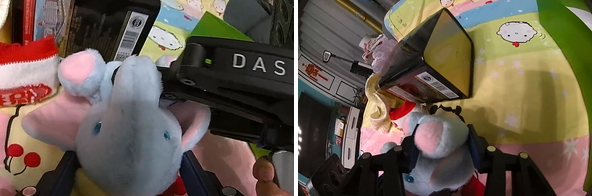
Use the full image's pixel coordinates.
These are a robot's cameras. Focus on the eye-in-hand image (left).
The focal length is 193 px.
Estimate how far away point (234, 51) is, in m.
0.060
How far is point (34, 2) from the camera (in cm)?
11.9
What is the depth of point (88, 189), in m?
0.103
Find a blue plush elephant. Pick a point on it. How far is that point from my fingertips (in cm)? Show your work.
Where the fingertips would meet: pixel (129, 153), depth ≈ 13.1 cm
Blue plush elephant: pixel (128, 133), depth ≈ 9.1 cm
Forward = object depth - fingertip depth = 9.1 - 13.1 = -4.0 cm
Right of the fingertips ≈ 0.0 cm
Down from the fingertips ≈ -2.0 cm
Total distance = √(forward² + right² + down²) = √((-4.0)² + 0.0² + (-2.0)²) = 4.5 cm
